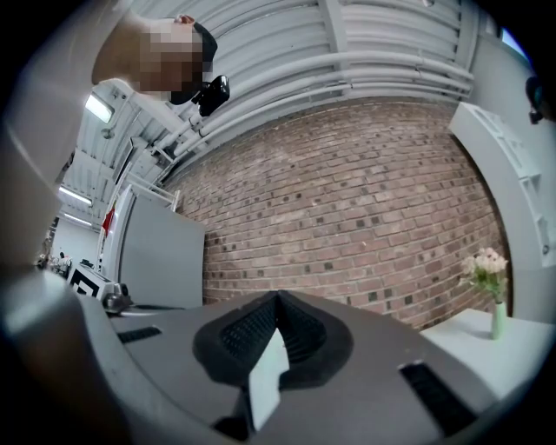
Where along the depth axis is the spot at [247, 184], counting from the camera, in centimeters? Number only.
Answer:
94.6
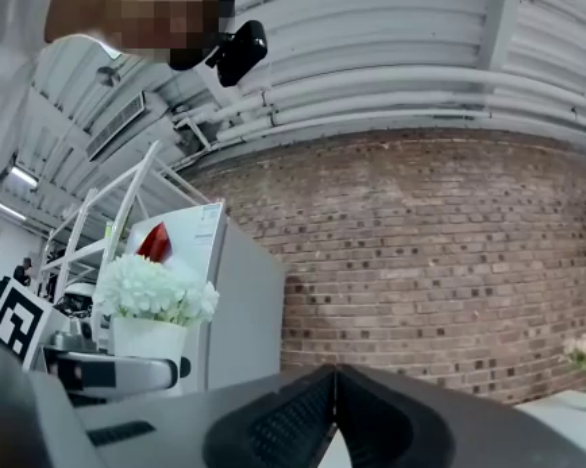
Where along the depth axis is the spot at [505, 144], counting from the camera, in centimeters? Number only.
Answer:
93.1
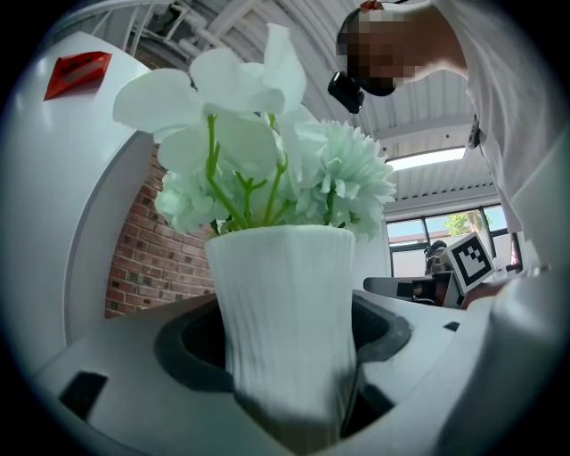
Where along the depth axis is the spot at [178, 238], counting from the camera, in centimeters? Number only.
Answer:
67.2
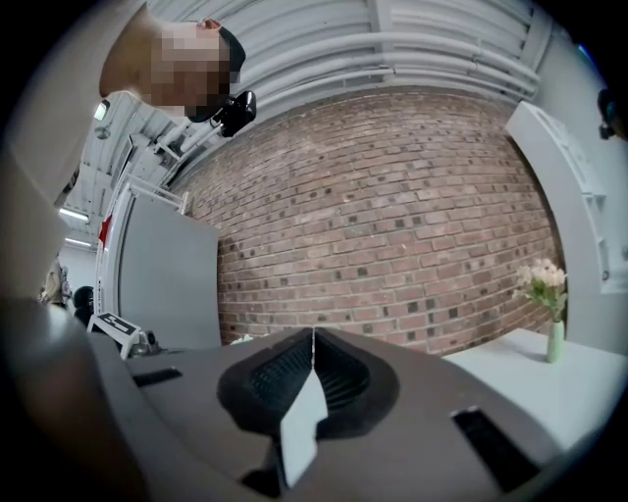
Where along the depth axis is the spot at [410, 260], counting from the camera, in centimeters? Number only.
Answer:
54.5
